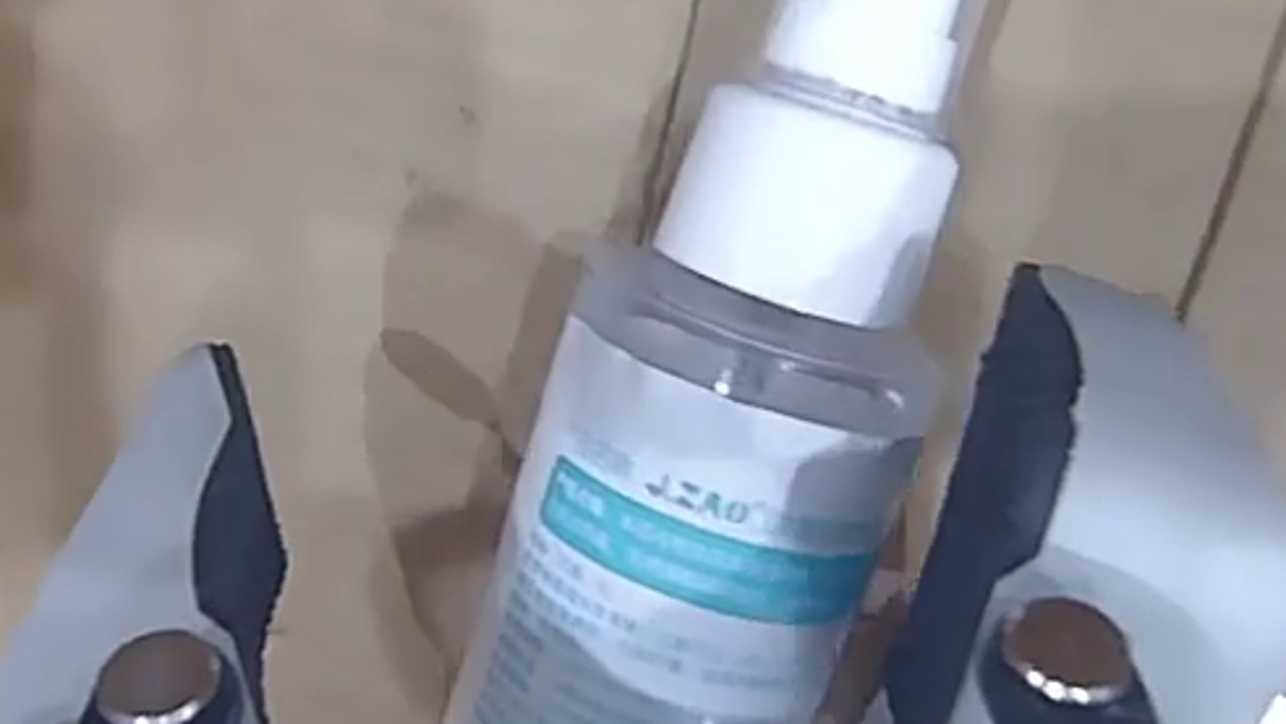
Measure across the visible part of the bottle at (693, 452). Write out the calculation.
Actual span ~ 3.6 cm
Opposite edges: (543, 400), (889, 520)
Span in pixels = sqrt((889 - 543)**2 + (520 - 400)**2) = 366 px
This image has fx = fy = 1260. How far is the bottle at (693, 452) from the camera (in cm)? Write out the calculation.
Distance from the camera = focal length * actual span / span in pixels = 1260 * 3.6 / 366 = 12.4 cm
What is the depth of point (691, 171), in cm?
12.2
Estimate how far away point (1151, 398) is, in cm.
10.2
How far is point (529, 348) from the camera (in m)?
0.155
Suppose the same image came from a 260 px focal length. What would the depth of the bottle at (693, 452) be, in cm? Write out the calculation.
Distance from the camera = focal length * actual span / span in pixels = 260 * 3.6 / 366 = 2.6 cm
